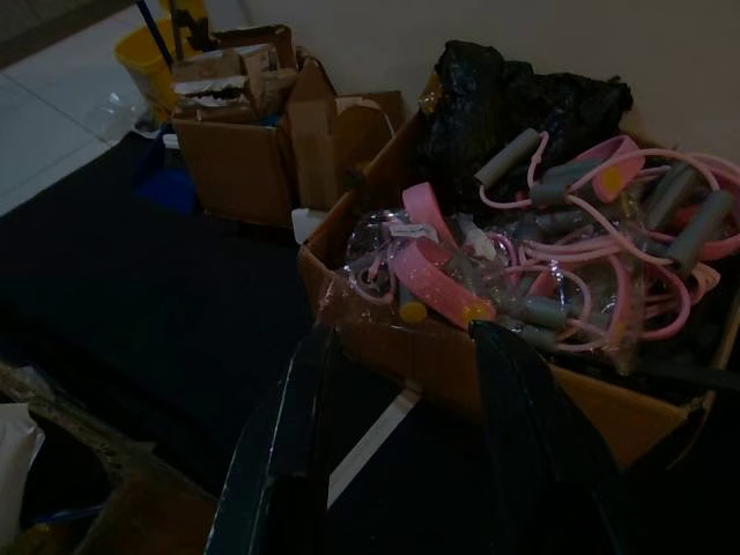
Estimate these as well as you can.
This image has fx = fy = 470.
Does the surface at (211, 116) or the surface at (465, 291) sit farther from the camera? The surface at (211, 116)
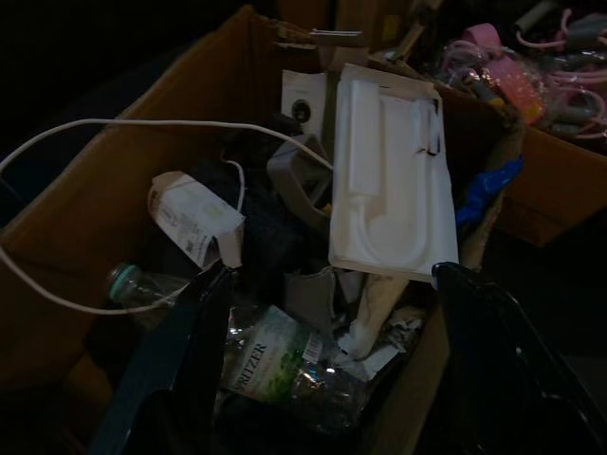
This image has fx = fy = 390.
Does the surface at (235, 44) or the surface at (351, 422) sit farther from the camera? The surface at (235, 44)
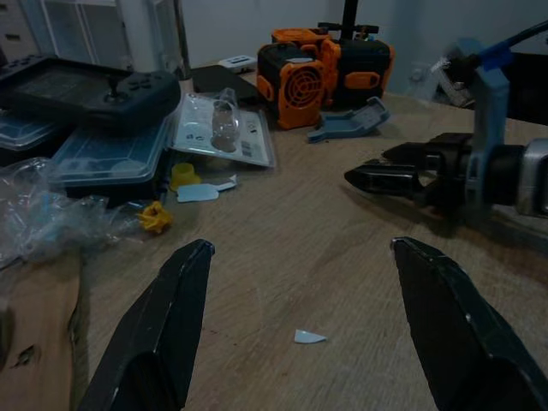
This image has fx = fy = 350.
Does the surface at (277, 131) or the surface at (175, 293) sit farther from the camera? The surface at (277, 131)
